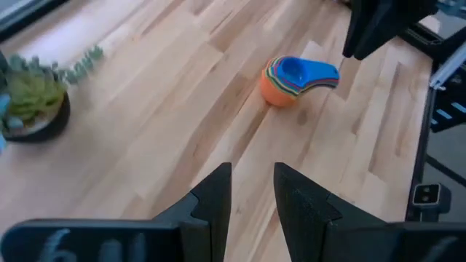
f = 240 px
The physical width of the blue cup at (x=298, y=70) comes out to 5.9 cm.
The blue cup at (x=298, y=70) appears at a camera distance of 40.6 cm.
